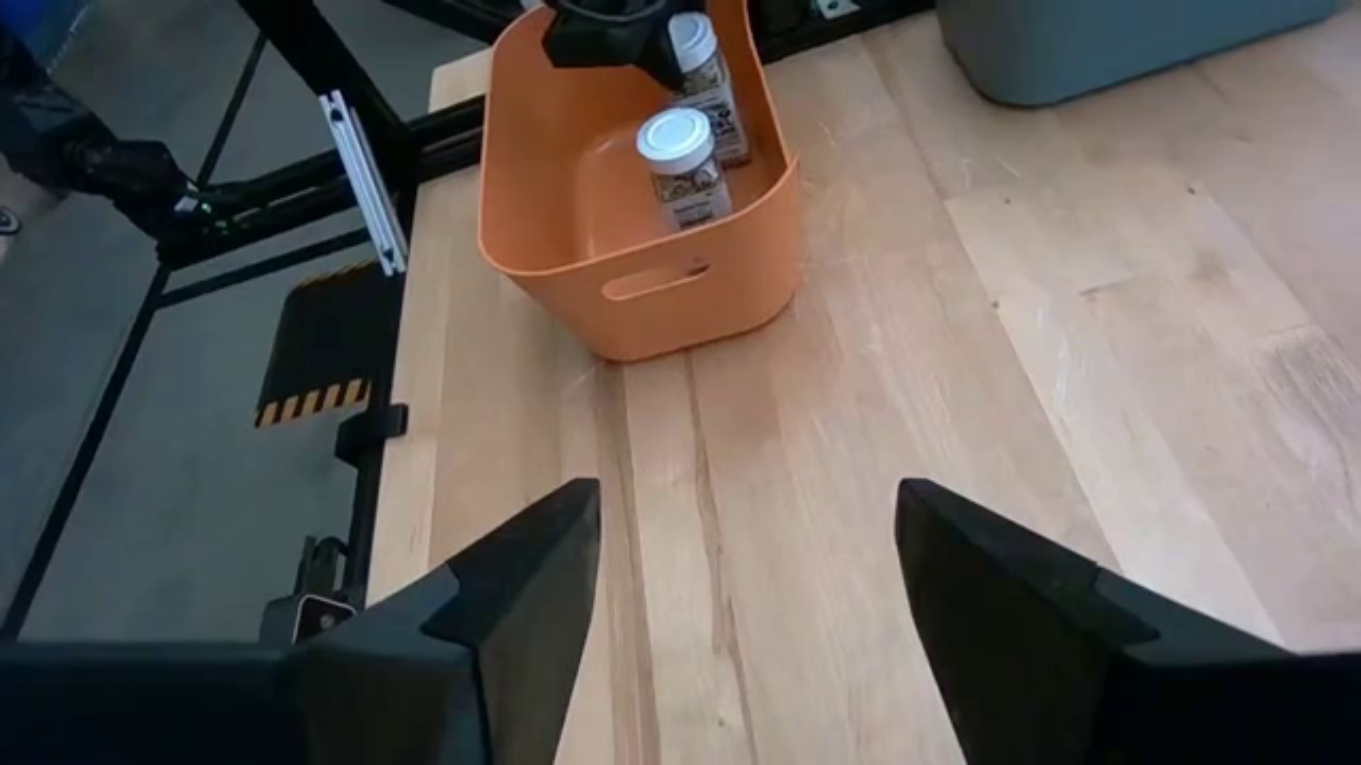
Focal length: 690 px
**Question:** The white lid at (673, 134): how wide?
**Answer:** 4.6 cm.

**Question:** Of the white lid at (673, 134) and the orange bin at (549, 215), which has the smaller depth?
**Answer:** The white lid.

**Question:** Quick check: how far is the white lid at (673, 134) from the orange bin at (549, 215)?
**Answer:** 13.8 cm.

